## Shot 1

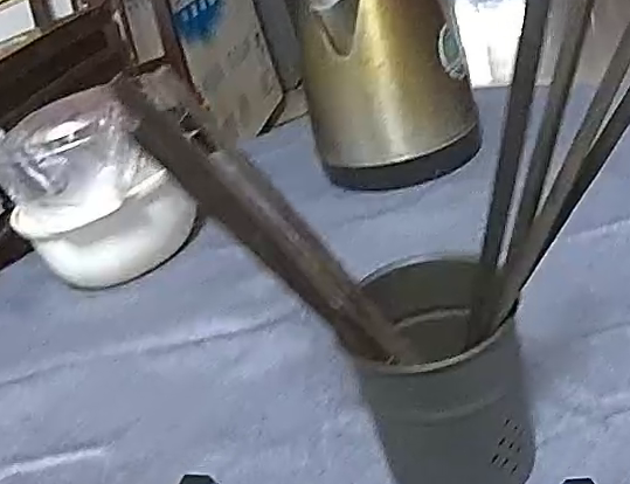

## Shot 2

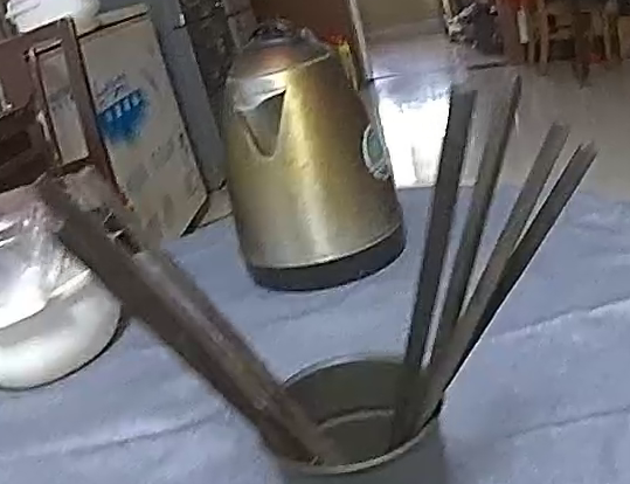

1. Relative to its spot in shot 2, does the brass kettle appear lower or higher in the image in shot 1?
higher
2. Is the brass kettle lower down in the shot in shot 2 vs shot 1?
yes
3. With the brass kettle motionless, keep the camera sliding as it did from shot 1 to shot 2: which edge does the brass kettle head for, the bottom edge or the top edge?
the bottom edge
